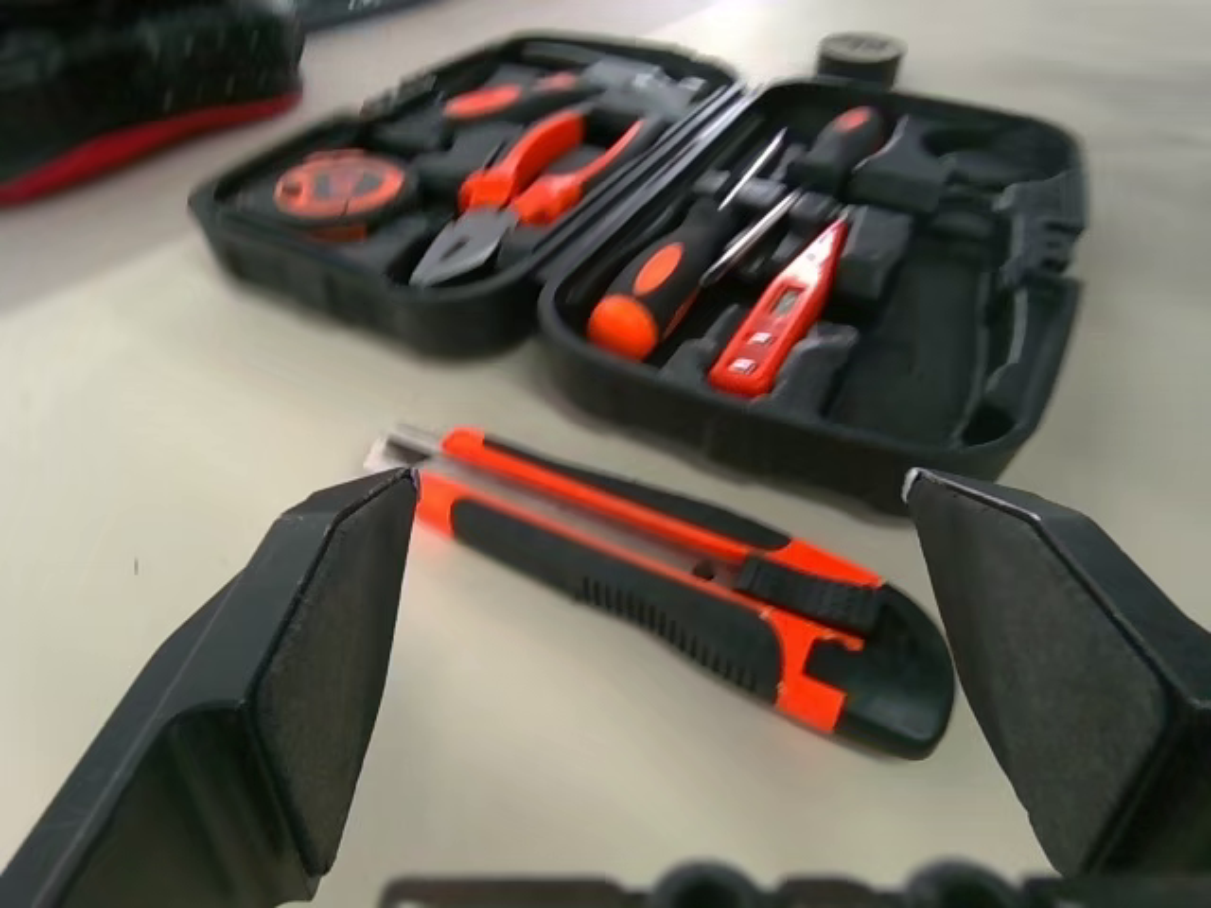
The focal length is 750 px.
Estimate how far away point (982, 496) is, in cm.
8.5
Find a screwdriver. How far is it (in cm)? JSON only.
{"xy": [653, 292], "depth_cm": 22.5}
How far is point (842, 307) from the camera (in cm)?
24.3
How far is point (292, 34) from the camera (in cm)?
39.2
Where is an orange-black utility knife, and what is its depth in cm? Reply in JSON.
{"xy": [784, 619], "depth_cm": 15.6}
